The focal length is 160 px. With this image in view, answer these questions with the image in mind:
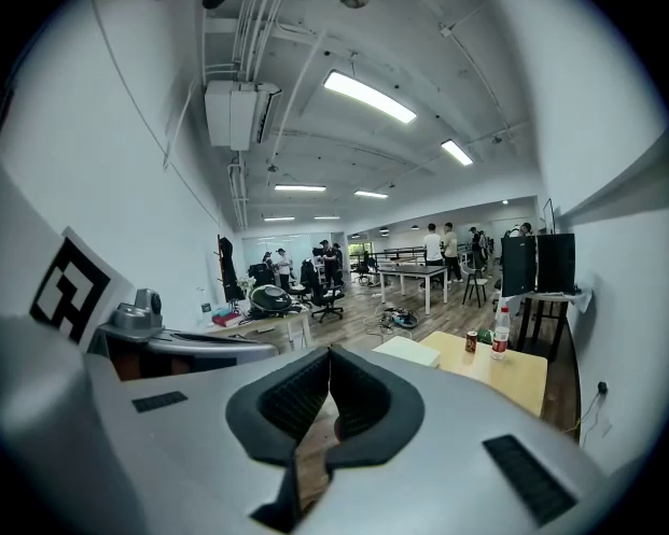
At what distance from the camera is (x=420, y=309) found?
9.386ft

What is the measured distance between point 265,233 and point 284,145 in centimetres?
324.8

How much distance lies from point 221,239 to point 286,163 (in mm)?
2639

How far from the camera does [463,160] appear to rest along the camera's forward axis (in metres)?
2.402

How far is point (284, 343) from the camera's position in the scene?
2283 mm

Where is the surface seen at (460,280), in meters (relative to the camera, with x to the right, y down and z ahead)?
(3.718, 0.394, 4.120)

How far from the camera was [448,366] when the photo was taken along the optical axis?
1.795ft

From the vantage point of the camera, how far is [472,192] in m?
3.397

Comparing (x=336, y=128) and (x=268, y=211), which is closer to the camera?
(x=336, y=128)

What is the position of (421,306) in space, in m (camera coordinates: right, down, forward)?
(1.745, 0.780, 2.999)

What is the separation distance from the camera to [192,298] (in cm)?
128.0

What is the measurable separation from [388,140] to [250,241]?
16.889ft

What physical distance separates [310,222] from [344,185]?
177.4 cm

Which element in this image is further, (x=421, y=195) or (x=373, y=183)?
(x=373, y=183)

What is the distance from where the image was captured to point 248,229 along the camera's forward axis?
5.343 m

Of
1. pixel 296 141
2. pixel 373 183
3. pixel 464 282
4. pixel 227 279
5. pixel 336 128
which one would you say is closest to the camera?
pixel 227 279

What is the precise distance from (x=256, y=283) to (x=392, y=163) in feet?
15.243

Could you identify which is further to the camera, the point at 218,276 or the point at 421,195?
the point at 421,195

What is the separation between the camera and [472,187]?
336.5 centimetres

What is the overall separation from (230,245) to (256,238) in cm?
349.7

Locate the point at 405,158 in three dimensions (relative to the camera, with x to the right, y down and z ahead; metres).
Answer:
(1.814, -2.748, 3.473)

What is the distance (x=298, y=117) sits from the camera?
78.89 inches

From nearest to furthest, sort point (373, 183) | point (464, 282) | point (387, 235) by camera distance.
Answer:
1. point (464, 282)
2. point (373, 183)
3. point (387, 235)
